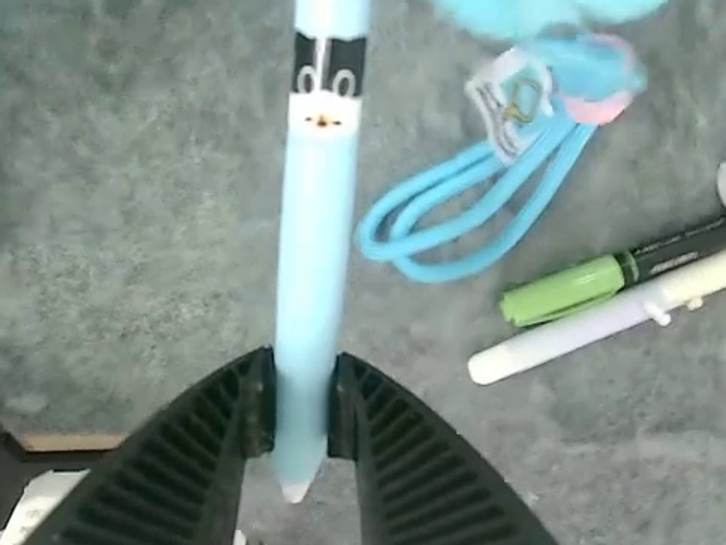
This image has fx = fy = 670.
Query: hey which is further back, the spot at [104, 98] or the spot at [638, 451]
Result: The spot at [638, 451].
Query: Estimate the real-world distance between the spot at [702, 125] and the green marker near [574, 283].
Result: 6.4 cm.
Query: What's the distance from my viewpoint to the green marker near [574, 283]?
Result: 22.8 cm.
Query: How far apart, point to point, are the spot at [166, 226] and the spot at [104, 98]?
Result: 4.4 cm.
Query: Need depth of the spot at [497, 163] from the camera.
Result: 21.8 cm.
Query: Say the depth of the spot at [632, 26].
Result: 20.7 cm.
